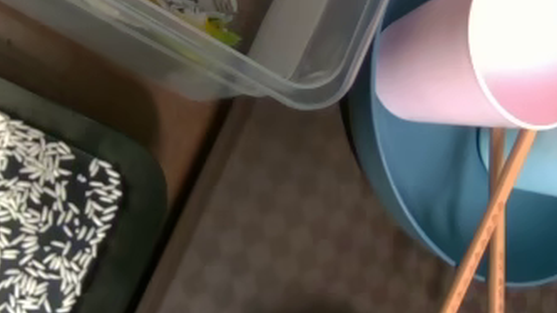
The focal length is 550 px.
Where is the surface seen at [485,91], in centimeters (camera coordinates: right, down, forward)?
(8.4, -2.7, 23.5)

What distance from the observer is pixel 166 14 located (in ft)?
0.538

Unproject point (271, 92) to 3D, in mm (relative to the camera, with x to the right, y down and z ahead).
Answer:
(-3, -21, 181)

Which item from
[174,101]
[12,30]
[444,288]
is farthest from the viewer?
[444,288]

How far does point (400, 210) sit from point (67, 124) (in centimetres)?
15.9

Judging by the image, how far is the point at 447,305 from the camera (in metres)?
0.266

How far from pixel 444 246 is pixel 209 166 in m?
0.139

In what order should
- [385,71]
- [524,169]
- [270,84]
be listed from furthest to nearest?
[524,169], [385,71], [270,84]

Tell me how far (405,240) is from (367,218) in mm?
30

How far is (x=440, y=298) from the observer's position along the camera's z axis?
33.7 cm

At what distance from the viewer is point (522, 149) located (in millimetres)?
290

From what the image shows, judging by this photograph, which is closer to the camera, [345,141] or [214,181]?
[214,181]

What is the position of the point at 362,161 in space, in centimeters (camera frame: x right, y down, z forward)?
(4.3, 0.3, 29.4)

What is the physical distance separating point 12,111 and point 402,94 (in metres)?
0.189

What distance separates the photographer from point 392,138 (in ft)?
1.042

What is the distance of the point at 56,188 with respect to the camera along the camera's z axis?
23.4 cm

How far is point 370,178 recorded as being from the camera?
29.1 centimetres

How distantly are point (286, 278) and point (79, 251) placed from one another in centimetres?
10.9

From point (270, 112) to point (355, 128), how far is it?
0.148 feet

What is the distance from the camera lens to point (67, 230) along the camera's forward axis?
9.28 inches

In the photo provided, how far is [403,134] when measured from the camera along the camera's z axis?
1.057ft

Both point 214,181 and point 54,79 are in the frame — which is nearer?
point 54,79
